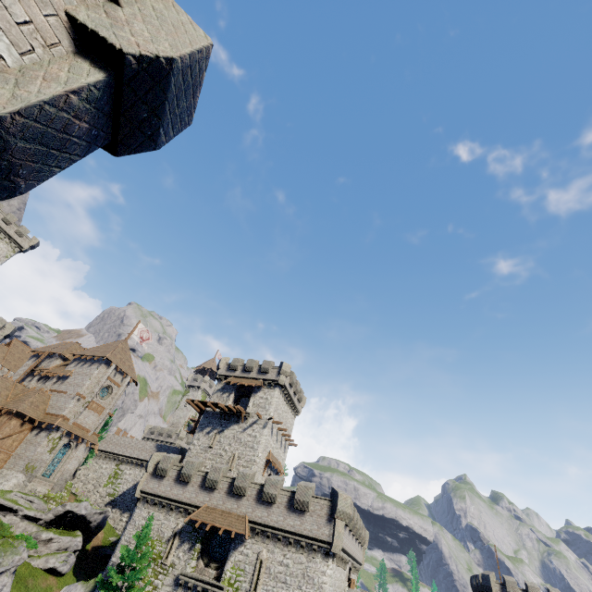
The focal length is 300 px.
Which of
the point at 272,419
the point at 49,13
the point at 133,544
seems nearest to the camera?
the point at 49,13

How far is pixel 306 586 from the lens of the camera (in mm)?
22250

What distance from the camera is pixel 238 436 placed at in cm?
3731

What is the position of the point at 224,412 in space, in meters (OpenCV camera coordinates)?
(-9.49, 15.37, 39.19)

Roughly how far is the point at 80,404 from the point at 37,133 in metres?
45.0

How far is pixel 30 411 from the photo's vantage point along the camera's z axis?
113ft

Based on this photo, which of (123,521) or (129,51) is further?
(123,521)

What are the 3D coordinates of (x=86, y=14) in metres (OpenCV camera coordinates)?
(-2.20, -2.95, 3.10)

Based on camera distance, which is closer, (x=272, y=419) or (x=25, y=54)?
(x=25, y=54)

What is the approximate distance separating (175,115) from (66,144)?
5.97 feet

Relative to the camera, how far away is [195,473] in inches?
1164

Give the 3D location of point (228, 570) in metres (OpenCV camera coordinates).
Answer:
(-5.49, 22.15, 23.91)

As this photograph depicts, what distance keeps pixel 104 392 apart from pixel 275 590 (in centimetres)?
3175

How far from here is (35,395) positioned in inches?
1411

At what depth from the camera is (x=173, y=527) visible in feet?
89.0

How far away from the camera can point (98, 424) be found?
38.9 m

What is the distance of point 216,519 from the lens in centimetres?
2595

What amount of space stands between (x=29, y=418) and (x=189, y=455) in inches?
738

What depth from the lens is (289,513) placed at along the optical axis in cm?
2539

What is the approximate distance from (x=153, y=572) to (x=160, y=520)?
3.62 metres

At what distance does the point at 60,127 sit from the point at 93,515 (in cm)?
4490

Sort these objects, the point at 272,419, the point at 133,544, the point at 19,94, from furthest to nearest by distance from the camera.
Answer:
1. the point at 272,419
2. the point at 133,544
3. the point at 19,94

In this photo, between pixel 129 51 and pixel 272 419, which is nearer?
pixel 129 51
